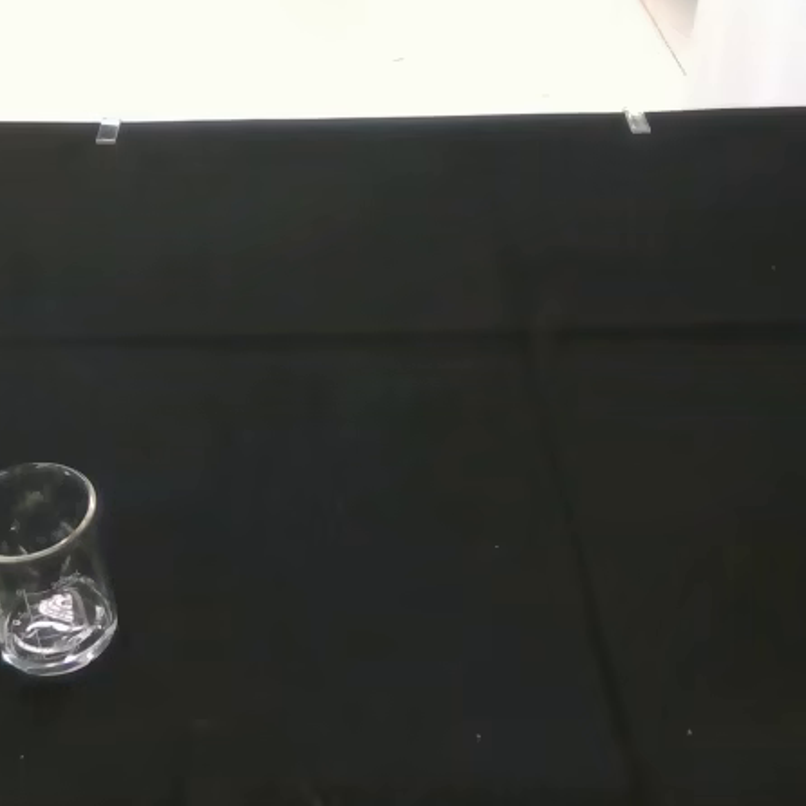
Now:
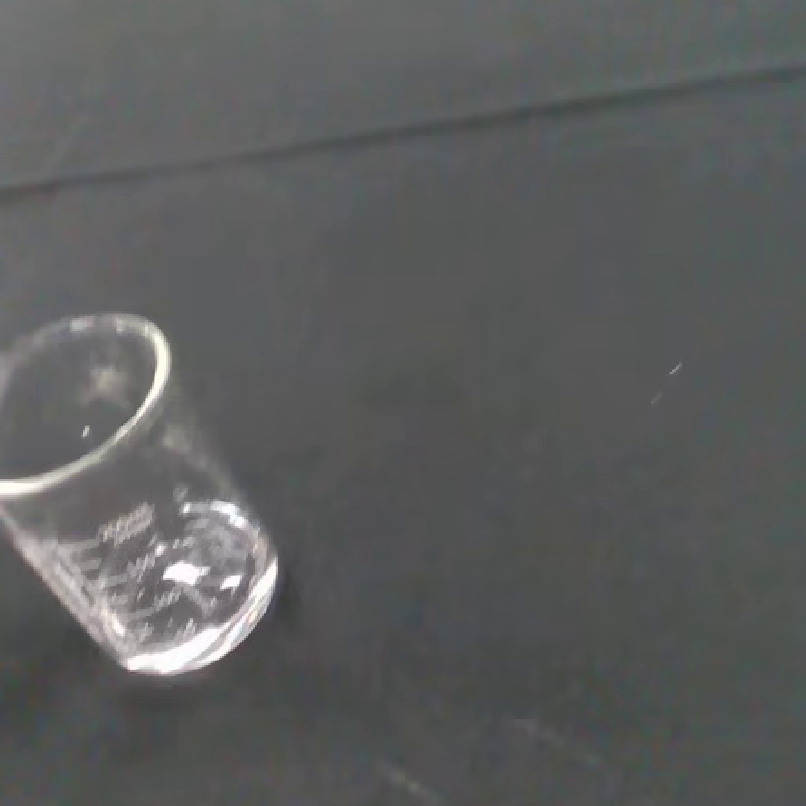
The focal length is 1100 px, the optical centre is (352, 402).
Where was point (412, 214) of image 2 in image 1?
[179, 398]
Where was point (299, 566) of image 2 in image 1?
[126, 616]
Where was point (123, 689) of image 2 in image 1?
[21, 687]
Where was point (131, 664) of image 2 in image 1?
[26, 671]
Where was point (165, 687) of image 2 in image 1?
[50, 685]
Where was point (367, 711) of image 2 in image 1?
[177, 694]
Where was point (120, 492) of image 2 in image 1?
[61, 566]
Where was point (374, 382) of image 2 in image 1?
[164, 507]
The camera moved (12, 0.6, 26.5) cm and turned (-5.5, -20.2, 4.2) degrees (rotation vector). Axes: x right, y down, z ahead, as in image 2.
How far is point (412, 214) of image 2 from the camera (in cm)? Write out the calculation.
Same point in image 1: (179, 398)
Lens distortion: small
Corrected for the turn = (179, 398) rotated by (5.5, 20.2, -4.2) degrees = (567, 289)
Shift in x = 567 − 412 = 155 px
Pixels from centre = 567 − 352 = 215 px
Depth = (focal length × move right − pixels from centre × move ahead) ÷ shift = (1100 × 12 − 215 × 26.5) ÷ 155 = (13200 − 5697.5) ÷ 155 = 7502.5 ÷ 155 = 48.4 cm
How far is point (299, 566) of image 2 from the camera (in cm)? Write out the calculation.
Same point in image 1: (126, 616)
Lens distortion: small
Corrected for the turn = (126, 616) rotated by (5.5, 20.2, -4.2) degrees = (531, 507)
Shift in x = 531 − 299 = 232 px
Pixels from centre = 531 − 352 = 179 px
Depth = (focal length × move right − pixels from centre × move ahead) ÷ shift = (1100 × 12 − 179 × 26.5) ÷ 232 = (13200 − 4743.5) ÷ 232 = 8456.5 ÷ 232 = 36.5 cm
